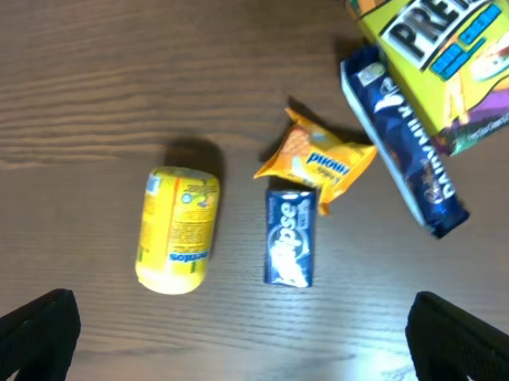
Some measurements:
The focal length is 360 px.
Along the line the hand is pointing, how far ahead of the fingertips does the blue packet at (393,126) lie in centimeters? Just the number.
17.5

What's the sideways correction so the jaws line up with the blue packet at (393,126) in centimeters? Just the number. Positive means right.
+10.9

